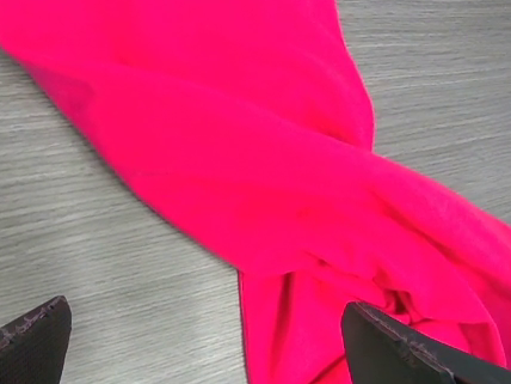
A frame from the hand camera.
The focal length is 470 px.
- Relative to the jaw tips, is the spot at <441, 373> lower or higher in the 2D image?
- lower
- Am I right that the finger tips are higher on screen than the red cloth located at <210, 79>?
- no
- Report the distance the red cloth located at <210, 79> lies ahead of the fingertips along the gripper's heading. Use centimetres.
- 16.0 cm
